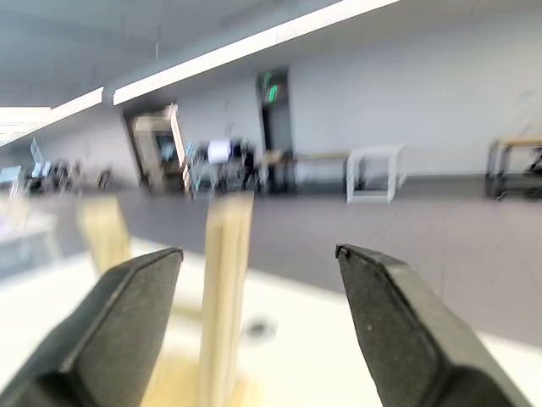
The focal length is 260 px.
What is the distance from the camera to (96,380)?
0.06m

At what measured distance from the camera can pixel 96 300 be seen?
0.06m

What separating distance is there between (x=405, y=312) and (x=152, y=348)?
0.07 m

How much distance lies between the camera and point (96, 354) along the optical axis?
2.17 inches

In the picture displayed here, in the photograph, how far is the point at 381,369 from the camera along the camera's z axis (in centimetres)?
6.9

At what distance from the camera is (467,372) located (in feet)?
0.16

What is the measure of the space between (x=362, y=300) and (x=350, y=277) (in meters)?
0.01

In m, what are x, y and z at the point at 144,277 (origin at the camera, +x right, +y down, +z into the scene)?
(-0.036, 0.016, 0.074)

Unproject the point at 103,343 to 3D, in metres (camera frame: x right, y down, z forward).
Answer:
(-0.037, 0.027, 0.057)

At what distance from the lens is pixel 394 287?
63 millimetres

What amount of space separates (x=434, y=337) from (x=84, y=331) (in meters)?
0.07

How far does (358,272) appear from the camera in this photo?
8.4 cm

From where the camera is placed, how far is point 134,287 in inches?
2.71

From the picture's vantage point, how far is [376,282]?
71mm

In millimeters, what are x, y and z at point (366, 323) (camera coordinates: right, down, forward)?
(29, 31, 78)
